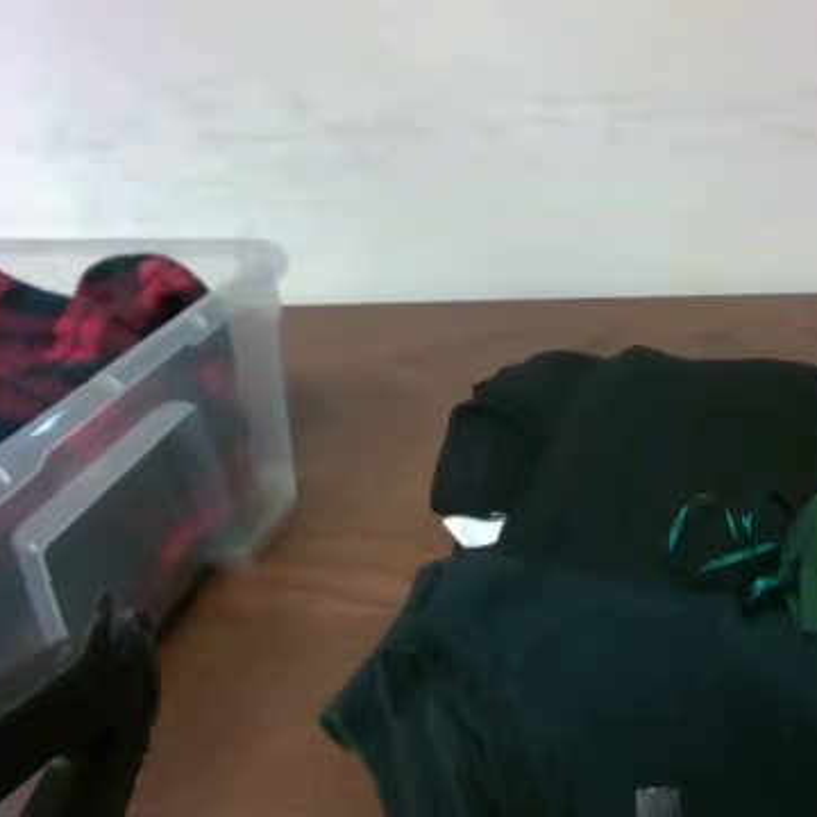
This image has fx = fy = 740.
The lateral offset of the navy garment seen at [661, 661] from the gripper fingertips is 0.048 meters to the right.
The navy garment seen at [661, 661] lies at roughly 0.247 meters from the camera.
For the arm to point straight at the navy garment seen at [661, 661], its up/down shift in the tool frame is 0.110 meters down.
